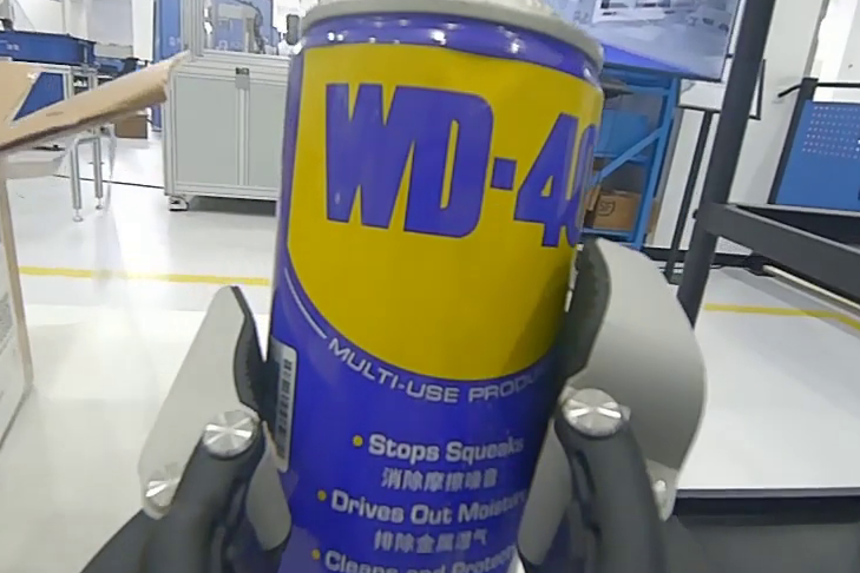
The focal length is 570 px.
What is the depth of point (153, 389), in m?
0.390
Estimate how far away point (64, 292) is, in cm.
211.6
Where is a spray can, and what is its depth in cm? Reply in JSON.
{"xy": [445, 103], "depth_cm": 8.3}
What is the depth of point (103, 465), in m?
0.317
